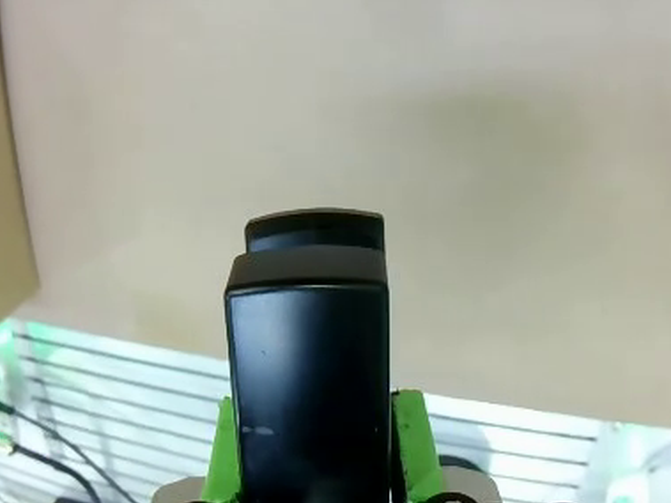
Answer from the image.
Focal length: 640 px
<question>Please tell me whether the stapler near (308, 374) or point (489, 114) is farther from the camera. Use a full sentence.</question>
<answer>For the stapler near (308, 374) versus point (489, 114), the deeper object is point (489, 114).</answer>
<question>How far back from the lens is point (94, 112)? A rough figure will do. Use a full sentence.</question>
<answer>Along the camera's viewing axis, point (94, 112) is 33cm out.</answer>
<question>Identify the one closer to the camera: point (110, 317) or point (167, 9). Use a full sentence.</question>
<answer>When point (110, 317) and point (167, 9) are compared by distance to the camera, the closer is point (167, 9).</answer>
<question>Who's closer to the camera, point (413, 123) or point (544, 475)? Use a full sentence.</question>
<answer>Comparing point (413, 123) and point (544, 475), the smaller distance from the camera belongs to point (413, 123).</answer>
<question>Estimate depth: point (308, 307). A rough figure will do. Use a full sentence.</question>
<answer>By my estimate, point (308, 307) is 11cm from the camera.</answer>
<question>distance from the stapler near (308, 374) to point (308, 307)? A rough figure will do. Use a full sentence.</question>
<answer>The actual distance between the stapler near (308, 374) and point (308, 307) is close to 1cm.</answer>
